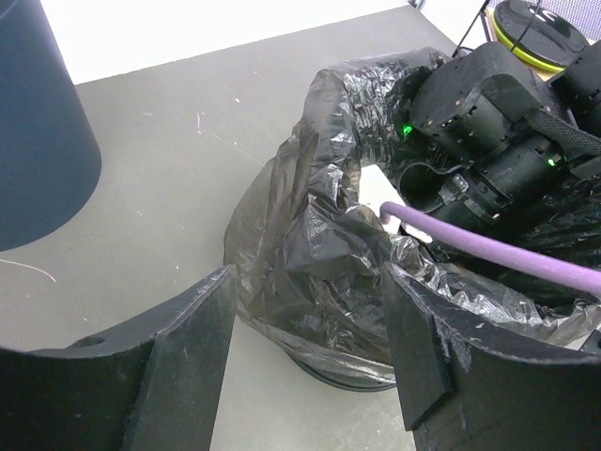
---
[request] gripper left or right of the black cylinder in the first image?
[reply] right
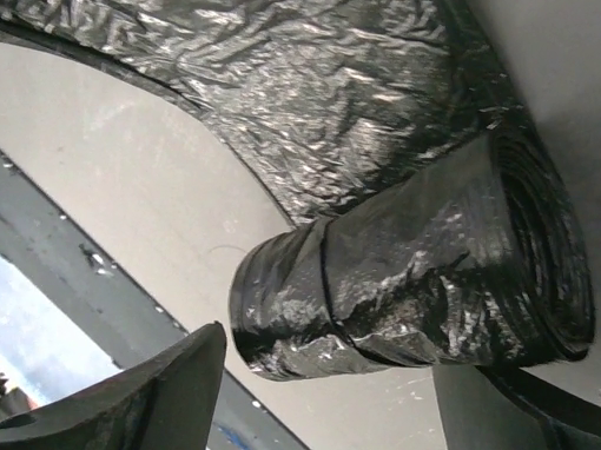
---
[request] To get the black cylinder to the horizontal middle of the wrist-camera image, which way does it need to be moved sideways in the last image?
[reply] left
